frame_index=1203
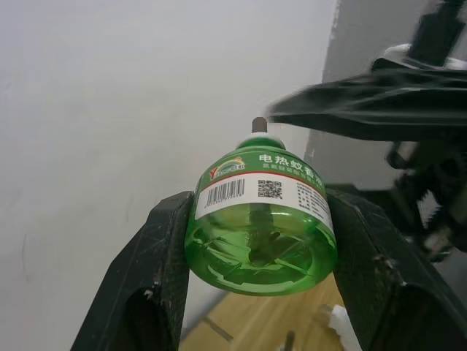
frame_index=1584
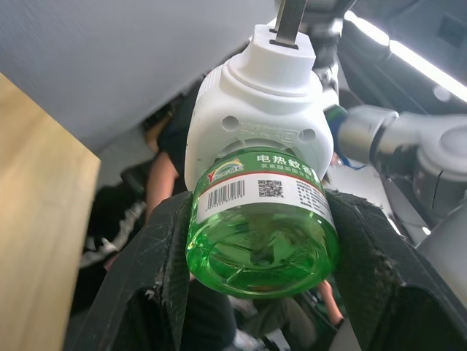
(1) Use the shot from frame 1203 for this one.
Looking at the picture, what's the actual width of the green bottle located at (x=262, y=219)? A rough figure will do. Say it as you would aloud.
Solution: Five centimetres.
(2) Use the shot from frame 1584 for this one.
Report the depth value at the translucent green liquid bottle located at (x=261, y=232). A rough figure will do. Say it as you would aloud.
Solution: Seven centimetres.
